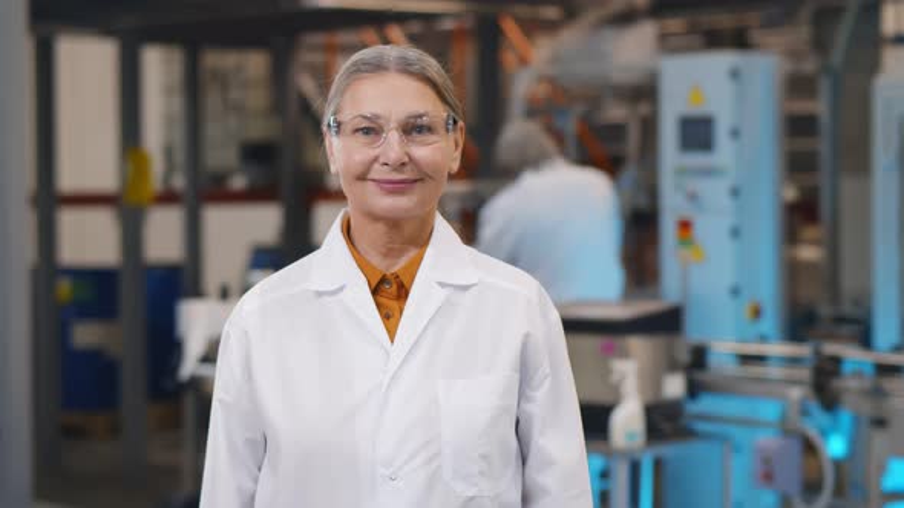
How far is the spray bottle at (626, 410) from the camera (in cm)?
456.2
